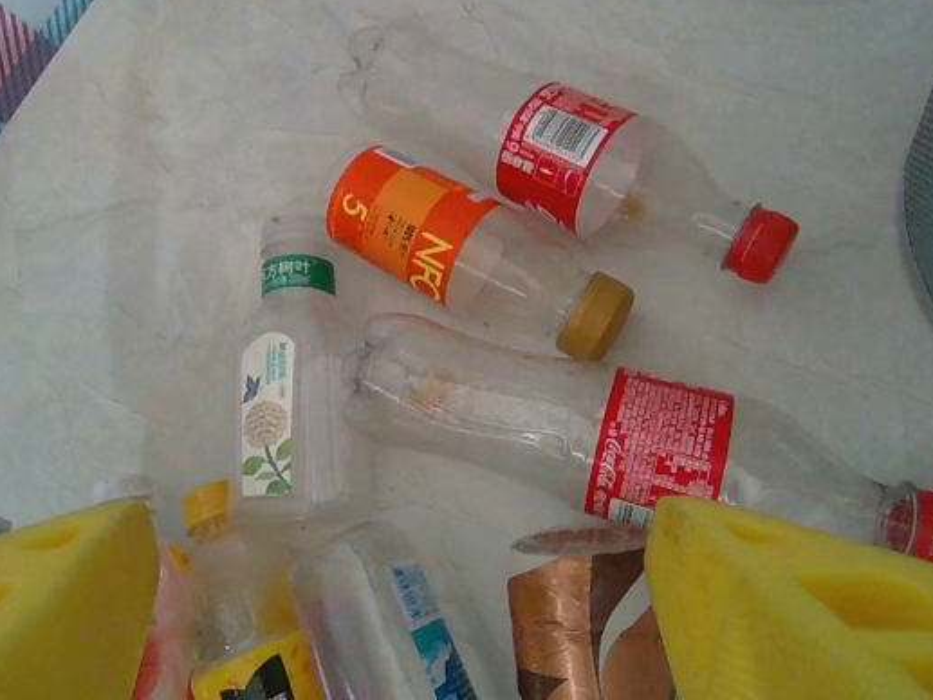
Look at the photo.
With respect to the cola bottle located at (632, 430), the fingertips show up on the left side of the frame.
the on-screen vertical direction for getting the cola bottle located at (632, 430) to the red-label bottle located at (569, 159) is up
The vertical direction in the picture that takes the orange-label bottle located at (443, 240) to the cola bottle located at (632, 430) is down.
